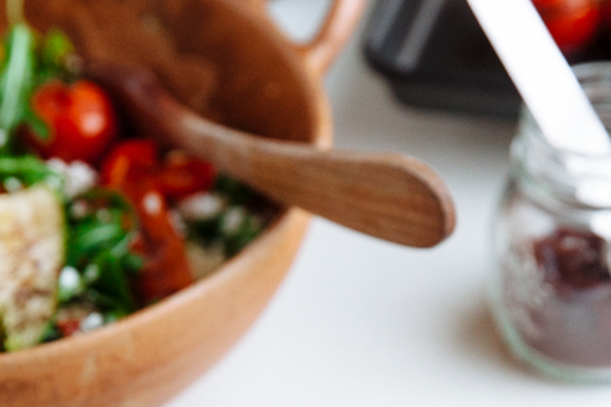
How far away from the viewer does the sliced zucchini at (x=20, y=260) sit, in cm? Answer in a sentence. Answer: The photo places the sliced zucchini at (x=20, y=260) at a depth of 59.5cm.
